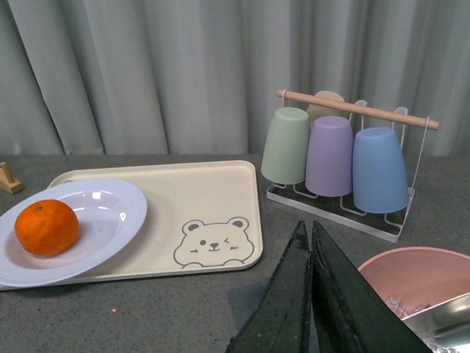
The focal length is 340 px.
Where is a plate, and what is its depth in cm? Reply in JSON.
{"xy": [110, 206], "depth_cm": 57.6}
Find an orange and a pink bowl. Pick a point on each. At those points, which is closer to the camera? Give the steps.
Orange: pixel (47, 229), depth ≈ 45.3 cm
Pink bowl: pixel (413, 274), depth ≈ 36.6 cm
Comparison: 36.6 < 45.3
Answer: pink bowl
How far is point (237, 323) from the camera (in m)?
0.390
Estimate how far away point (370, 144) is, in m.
0.450
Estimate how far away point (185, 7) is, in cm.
57.8
